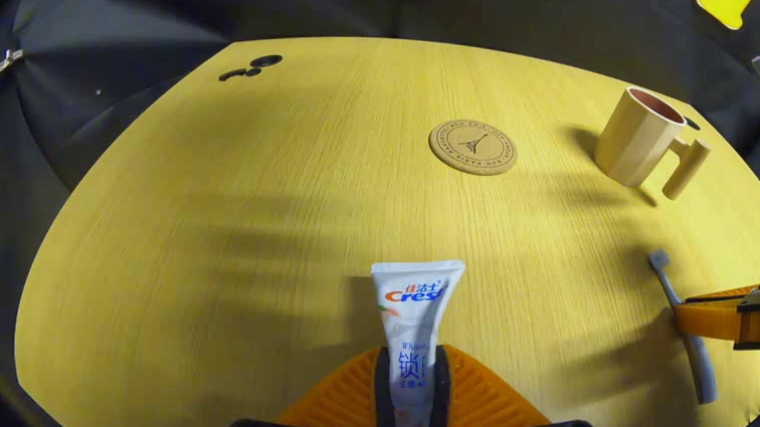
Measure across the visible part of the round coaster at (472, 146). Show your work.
Real size: about 8.6 cm
Opposite edges: (429, 136), (515, 157)
Size in pixels = sqrt((515 - 429)^2 + (157 - 136)^2) = 89 px
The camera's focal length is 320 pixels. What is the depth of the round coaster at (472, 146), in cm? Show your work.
Depth = focal length * real size / size in pixels = 320 * 8.6 / 89 = 30.9 cm
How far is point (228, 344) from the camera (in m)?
0.153
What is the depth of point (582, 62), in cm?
53.6
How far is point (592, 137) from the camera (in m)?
0.348
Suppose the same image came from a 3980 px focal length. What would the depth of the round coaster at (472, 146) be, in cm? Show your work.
Depth = focal length * real size / size in pixels = 3980 * 8.6 / 89 = 384.6 cm
